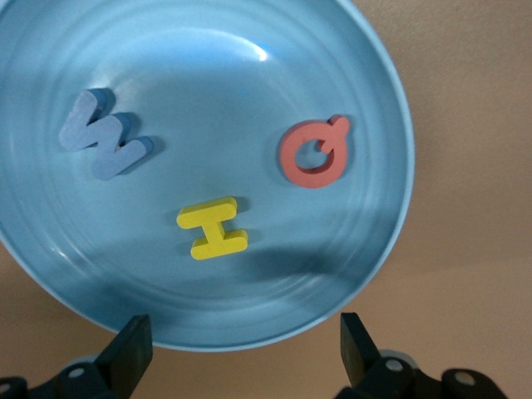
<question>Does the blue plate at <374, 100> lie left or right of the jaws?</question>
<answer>right</answer>
